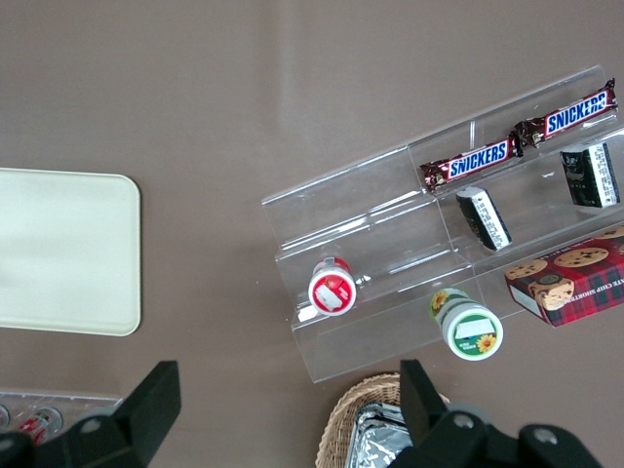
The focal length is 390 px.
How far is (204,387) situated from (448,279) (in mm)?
420

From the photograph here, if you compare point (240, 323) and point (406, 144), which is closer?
point (406, 144)

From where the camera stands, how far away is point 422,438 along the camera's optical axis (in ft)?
0.372

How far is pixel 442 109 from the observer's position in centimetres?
55.1

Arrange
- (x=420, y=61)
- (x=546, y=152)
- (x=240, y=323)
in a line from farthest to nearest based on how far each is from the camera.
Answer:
(x=240, y=323), (x=420, y=61), (x=546, y=152)

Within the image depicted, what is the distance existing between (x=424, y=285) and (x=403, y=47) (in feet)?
1.110

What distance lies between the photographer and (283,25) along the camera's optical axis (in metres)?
0.543

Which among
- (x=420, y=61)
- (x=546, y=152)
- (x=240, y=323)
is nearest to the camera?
(x=546, y=152)

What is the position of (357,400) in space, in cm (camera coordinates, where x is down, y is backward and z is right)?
(26.1, -59.8, 6.1)

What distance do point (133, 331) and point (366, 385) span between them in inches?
14.83

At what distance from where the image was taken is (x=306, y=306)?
0.543 metres

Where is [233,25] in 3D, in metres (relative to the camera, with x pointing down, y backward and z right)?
(-0.289, -0.547, -0.119)

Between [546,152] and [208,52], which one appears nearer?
[546,152]

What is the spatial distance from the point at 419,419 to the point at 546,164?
54.7cm

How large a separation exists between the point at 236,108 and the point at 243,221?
0.545ft

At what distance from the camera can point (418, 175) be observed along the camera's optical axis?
56.1 centimetres

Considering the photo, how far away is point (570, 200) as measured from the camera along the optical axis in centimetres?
55.6

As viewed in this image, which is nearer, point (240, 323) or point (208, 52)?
point (208, 52)

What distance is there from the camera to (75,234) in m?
0.607

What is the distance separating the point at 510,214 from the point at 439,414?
0.525 metres

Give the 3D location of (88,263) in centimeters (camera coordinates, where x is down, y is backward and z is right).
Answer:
(5.1, -61.2, -36.1)

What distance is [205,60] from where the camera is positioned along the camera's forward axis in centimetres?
55.7

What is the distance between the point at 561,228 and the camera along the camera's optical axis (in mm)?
543
